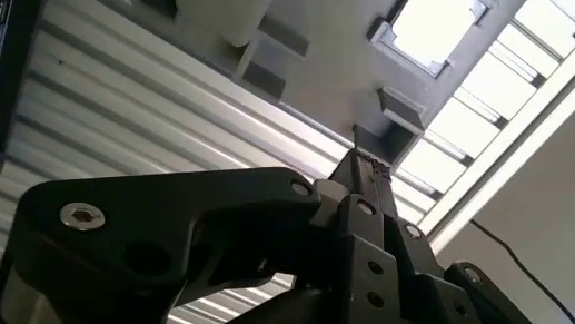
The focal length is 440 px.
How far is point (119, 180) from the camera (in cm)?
8.2
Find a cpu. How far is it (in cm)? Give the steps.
Position in the image: (437, 16)
Edge pixels: (406, 3), (461, 39)
Apparent size = sqrt((461 - 406)**2 + (39 - 3)**2) = 66 px
Real size ~ 4.3 cm
Depth = focal length * real size / apparent size = 440 * 4.3 / 66 = 28.7 cm
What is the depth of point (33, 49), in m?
0.302
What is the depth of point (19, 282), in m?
0.070
